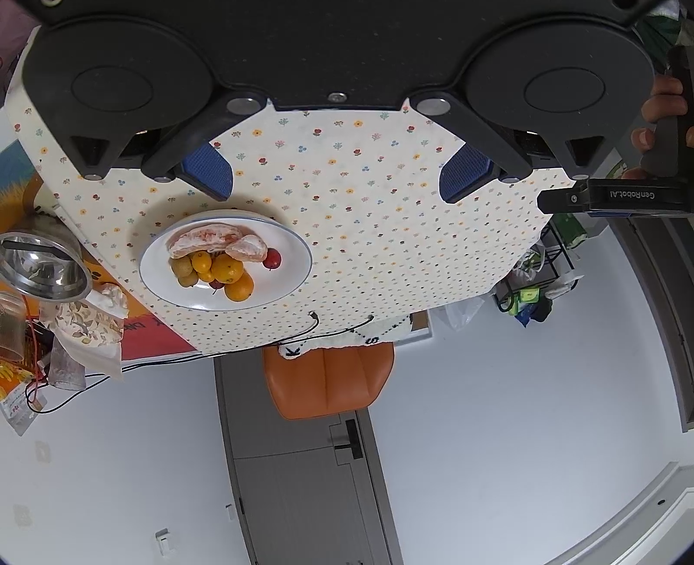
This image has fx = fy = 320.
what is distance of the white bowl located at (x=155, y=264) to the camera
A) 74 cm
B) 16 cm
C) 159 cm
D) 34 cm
D
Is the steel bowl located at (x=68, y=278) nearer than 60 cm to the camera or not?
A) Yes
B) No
A
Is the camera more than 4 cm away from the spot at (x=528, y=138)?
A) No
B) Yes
B
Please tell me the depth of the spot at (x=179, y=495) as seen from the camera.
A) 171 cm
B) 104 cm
B
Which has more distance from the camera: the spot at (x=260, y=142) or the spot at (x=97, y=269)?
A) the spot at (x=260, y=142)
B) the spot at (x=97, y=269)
B
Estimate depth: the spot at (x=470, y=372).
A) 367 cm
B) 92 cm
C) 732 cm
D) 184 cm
D
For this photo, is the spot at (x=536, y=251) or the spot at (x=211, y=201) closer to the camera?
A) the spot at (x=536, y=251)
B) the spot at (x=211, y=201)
B
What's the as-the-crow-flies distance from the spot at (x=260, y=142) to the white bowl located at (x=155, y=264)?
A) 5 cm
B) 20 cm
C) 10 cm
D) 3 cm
B
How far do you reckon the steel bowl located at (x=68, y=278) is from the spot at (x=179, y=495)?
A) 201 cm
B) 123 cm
B
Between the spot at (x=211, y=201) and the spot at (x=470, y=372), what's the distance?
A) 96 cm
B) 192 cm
B
